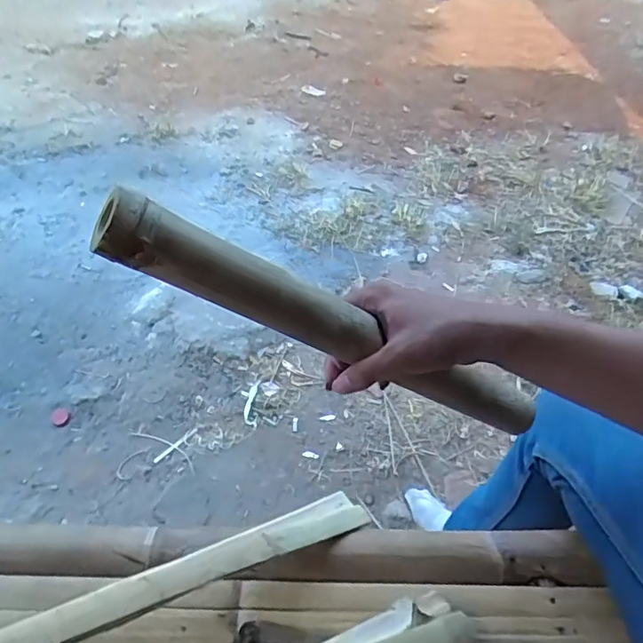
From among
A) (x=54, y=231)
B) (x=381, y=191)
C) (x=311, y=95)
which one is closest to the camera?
(x=54, y=231)

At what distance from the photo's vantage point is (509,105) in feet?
8.17

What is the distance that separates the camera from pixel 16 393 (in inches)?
52.83

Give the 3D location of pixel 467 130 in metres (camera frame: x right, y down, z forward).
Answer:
(0.627, -0.817, 2.318)

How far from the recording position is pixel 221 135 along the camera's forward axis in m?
2.11

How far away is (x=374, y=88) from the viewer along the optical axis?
2.37 metres

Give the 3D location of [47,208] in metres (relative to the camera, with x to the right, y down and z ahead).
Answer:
(-0.912, -0.377, 1.798)

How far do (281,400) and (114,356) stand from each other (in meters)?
0.46

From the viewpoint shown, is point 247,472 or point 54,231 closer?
point 247,472

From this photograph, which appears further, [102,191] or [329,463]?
[102,191]

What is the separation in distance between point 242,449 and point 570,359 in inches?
38.60

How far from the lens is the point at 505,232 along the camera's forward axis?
1.89 meters

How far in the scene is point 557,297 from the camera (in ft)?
5.38

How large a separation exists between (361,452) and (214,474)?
0.34m

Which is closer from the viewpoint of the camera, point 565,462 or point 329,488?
point 565,462

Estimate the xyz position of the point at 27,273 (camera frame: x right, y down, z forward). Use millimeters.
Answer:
(-876, -144, 1613)

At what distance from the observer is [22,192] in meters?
1.84

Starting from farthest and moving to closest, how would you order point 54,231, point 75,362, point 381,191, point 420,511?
1. point 381,191
2. point 54,231
3. point 75,362
4. point 420,511

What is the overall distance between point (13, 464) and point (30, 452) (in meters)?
0.04

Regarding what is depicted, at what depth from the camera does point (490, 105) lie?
2.50 m

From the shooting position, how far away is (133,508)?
45.46 inches

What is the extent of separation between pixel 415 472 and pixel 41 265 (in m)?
1.25

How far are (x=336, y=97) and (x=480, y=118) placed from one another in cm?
65.3
